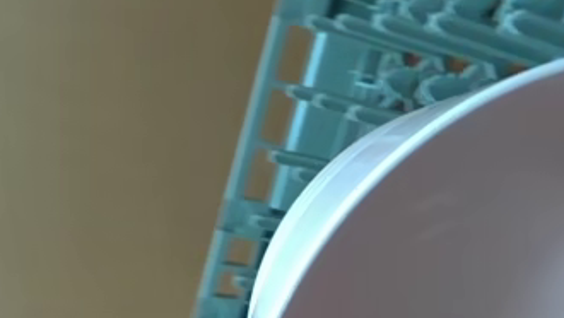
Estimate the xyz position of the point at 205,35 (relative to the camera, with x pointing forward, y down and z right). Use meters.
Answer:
(0.545, -0.121, -0.076)

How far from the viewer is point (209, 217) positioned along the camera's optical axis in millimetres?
588

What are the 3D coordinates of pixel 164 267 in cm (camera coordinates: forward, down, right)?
(58.5, 11.6, -12.6)

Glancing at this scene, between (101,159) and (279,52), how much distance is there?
210mm

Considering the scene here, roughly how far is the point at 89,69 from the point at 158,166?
0.381 feet

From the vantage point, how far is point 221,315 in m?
0.505

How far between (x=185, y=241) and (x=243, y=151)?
0.529 ft

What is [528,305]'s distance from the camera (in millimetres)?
134

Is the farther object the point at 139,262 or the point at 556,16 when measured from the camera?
the point at 139,262

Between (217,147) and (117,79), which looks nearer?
(117,79)

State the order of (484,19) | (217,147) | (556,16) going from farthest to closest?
1. (217,147)
2. (484,19)
3. (556,16)

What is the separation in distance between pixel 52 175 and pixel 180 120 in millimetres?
136

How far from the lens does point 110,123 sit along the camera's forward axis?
0.534 metres

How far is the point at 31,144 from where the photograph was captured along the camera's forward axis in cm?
51.3

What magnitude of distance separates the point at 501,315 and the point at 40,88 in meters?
0.475

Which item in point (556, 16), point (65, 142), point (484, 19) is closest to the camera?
point (556, 16)

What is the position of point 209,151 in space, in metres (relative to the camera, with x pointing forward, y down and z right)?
(0.572, -0.008, -0.076)

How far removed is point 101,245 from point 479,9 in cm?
41.0

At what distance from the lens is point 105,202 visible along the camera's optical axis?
54.9cm

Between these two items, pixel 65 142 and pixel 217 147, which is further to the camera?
pixel 217 147

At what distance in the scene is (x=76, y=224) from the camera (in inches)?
21.44

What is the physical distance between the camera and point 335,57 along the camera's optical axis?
0.473 metres

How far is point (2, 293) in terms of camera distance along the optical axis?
535 mm
